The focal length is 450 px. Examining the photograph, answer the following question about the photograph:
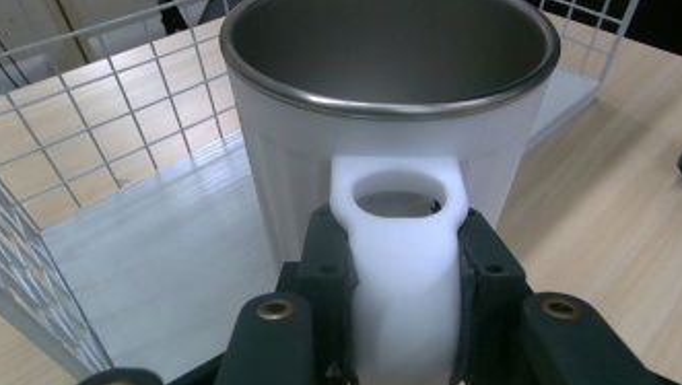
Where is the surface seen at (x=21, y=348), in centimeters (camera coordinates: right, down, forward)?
(-16.2, 8.0, 22.6)

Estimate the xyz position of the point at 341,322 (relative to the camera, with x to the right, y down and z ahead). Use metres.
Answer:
(0.000, 0.022, 0.076)

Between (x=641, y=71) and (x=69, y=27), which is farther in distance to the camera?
(x=69, y=27)

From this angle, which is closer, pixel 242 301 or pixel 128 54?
pixel 242 301

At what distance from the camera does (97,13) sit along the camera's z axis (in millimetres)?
1512

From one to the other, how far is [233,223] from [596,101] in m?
0.313

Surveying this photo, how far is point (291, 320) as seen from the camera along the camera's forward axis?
67mm

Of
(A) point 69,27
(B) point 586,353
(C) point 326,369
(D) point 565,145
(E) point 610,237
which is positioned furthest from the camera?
(A) point 69,27

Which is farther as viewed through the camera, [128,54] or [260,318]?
[128,54]

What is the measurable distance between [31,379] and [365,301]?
0.709 ft

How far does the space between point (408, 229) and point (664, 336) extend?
211 millimetres

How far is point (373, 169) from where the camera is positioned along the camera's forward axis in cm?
10.0

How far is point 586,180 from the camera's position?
30.5cm

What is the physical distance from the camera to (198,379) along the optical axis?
70 mm

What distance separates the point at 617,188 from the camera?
0.298 m

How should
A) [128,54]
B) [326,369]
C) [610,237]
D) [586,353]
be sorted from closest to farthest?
[586,353] < [326,369] < [610,237] < [128,54]

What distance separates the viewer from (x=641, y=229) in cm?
27.1

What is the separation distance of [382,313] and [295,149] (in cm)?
5.0

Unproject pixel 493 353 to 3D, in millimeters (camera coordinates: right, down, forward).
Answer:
(27, 28, 77)

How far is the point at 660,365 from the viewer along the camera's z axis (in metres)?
0.208

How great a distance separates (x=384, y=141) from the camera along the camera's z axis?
99 mm

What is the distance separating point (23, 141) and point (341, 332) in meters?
0.382

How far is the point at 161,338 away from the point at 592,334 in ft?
0.660
